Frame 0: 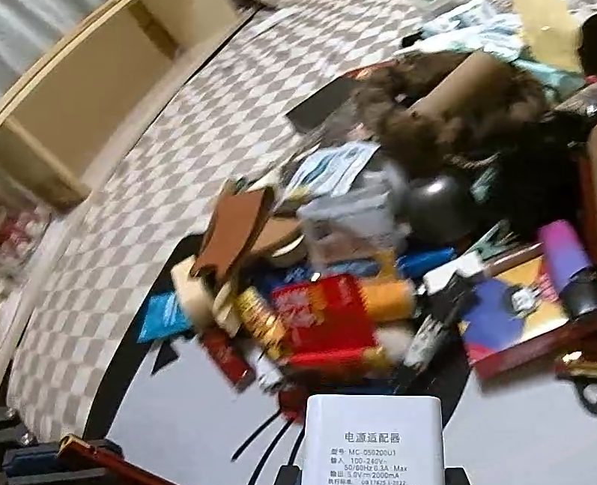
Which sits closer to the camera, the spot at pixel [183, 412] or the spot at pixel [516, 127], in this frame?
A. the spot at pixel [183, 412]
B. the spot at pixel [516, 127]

B

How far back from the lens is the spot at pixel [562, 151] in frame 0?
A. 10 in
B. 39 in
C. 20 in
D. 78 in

A

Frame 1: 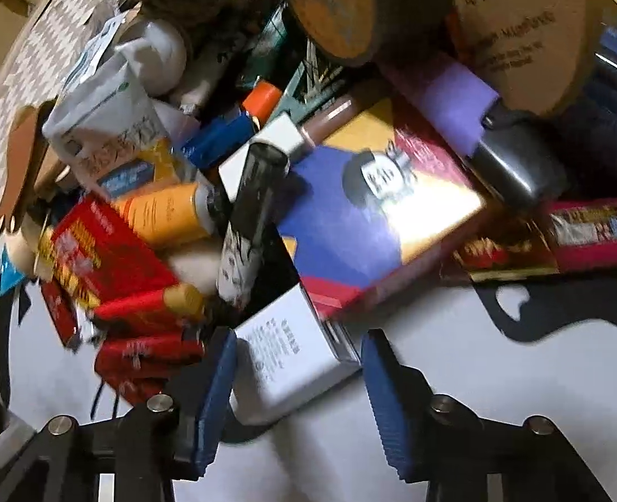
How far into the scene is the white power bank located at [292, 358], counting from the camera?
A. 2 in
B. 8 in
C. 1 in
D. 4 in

D

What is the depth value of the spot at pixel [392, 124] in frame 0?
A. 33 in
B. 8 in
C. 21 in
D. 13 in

D

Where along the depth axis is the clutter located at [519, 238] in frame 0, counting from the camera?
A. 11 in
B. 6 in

A

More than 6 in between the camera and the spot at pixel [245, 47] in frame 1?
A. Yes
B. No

A

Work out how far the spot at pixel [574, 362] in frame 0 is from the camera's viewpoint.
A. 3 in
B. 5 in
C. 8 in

C

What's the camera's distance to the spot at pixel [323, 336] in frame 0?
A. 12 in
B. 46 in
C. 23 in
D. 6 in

A

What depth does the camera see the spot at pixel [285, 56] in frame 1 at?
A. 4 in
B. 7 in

B

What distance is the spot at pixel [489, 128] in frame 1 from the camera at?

3 in

